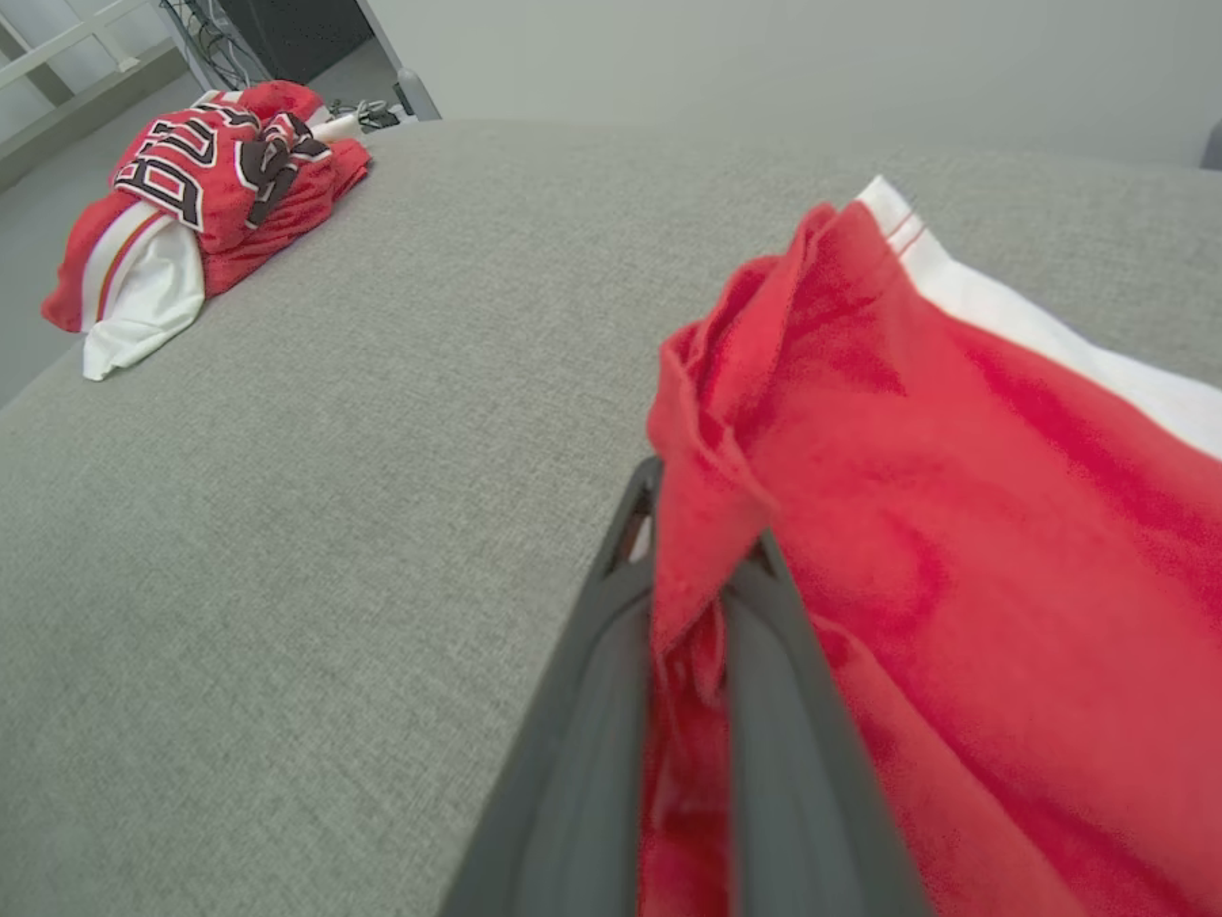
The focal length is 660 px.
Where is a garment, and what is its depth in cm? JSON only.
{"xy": [232, 174], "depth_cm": 34.4}
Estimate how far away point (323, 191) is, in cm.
38.5
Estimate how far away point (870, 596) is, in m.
0.140
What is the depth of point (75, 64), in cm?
223.6
